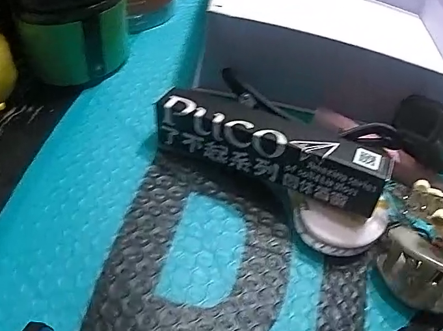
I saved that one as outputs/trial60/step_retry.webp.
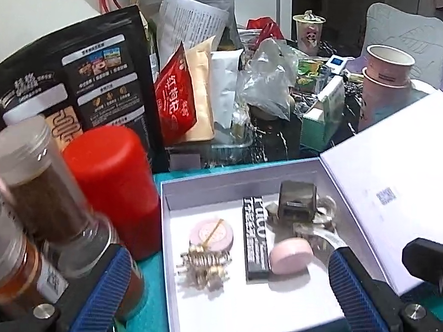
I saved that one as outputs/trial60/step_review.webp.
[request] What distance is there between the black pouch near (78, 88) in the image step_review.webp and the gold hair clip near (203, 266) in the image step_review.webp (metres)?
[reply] The segment joining the black pouch near (78, 88) in the image step_review.webp and the gold hair clip near (203, 266) in the image step_review.webp has a length of 0.258 meters.
